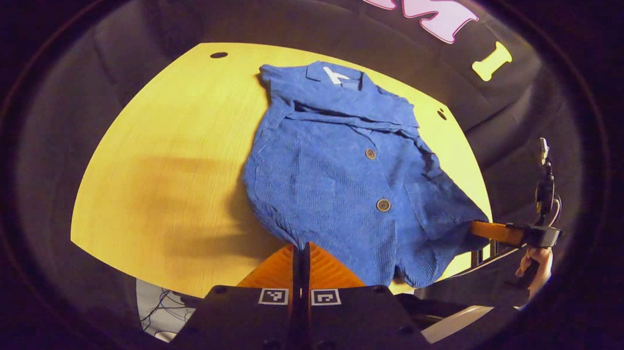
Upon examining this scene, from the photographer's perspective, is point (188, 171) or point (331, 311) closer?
point (331, 311)

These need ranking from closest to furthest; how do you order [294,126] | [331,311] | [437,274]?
1. [331,311]
2. [437,274]
3. [294,126]

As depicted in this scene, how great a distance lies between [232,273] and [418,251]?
0.25 metres

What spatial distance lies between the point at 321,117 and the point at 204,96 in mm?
243

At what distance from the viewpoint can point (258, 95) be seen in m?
0.34

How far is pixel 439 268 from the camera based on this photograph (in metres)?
0.19

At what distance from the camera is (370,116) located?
34.8 cm

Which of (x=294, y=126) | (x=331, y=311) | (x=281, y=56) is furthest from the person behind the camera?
(x=281, y=56)

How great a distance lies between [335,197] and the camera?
9.86 inches

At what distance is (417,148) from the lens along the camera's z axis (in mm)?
359

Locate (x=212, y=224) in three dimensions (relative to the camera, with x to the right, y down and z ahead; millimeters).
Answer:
(-125, 71, 208)

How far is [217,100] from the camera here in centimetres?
30.9

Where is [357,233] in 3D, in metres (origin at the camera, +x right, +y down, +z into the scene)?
(0.060, 0.085, 0.228)

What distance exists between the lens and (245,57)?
40.5 centimetres

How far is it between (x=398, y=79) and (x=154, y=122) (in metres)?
0.77

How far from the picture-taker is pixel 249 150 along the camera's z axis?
0.895ft

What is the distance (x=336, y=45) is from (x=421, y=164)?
0.49 metres

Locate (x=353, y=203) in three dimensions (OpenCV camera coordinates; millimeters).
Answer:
(57, 44, 252)

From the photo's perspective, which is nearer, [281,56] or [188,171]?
[188,171]

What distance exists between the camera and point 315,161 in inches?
10.62

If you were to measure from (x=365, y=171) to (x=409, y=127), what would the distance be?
7.91 inches

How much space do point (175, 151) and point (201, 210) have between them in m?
0.12

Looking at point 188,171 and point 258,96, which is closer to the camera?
point 188,171
